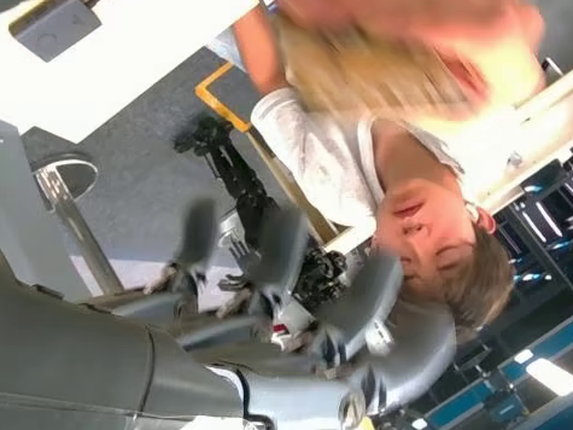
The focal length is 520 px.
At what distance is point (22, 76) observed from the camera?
1.712ft

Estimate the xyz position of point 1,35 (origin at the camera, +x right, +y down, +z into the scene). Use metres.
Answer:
(-0.247, -0.156, 0.468)

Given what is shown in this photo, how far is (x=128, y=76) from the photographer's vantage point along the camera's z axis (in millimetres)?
611

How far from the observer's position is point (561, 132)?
273.6cm

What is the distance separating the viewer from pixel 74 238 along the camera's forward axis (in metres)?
2.00

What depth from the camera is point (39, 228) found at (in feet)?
4.89

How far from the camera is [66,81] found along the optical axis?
562 millimetres

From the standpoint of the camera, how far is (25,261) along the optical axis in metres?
1.36

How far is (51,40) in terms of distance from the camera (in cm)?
48.6

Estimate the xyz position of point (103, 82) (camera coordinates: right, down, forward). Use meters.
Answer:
(-0.204, -0.148, 0.597)

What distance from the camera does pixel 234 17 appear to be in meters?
0.63

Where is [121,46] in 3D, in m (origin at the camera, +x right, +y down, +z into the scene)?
(-0.174, -0.179, 0.564)
